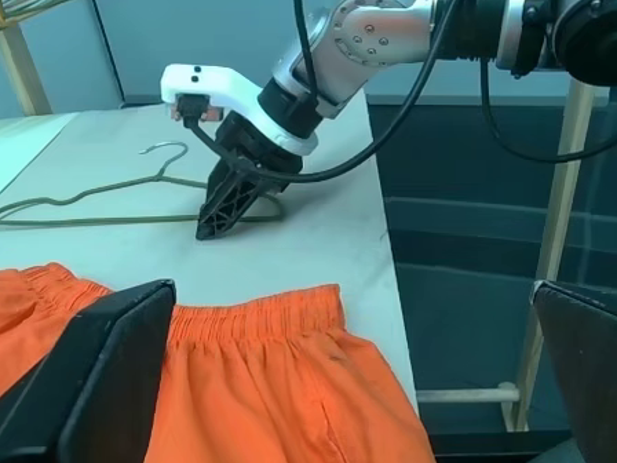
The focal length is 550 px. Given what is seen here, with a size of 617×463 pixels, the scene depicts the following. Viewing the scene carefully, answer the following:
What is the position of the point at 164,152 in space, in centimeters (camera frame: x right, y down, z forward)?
(-15.3, -8.4, 57.9)

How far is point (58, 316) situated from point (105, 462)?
0.999 ft

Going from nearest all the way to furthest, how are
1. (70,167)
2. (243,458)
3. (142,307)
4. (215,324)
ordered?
1. (142,307)
2. (243,458)
3. (215,324)
4. (70,167)

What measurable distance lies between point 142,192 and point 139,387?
44.7 cm

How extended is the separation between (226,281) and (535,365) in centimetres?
74.3

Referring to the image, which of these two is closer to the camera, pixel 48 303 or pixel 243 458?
pixel 243 458

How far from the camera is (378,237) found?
0.401 metres

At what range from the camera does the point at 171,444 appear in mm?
227

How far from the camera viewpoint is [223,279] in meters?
0.382

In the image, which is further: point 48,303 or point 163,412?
point 48,303

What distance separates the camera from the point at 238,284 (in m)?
0.374

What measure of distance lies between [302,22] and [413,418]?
0.257 metres

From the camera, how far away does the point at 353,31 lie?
346mm

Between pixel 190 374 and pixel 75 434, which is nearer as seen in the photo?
pixel 75 434

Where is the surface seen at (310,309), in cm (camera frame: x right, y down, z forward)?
(0.1, 4.5, 31.2)

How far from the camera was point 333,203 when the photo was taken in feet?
1.484

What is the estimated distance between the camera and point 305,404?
25.7cm

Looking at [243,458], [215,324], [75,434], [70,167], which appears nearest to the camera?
[75,434]

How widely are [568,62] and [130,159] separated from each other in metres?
0.427

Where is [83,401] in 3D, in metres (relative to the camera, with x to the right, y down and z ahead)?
(-0.027, 0.021, 0.064)

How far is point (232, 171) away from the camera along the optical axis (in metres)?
0.404

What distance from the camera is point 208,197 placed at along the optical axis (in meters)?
0.422

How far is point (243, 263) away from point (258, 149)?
8.4 cm
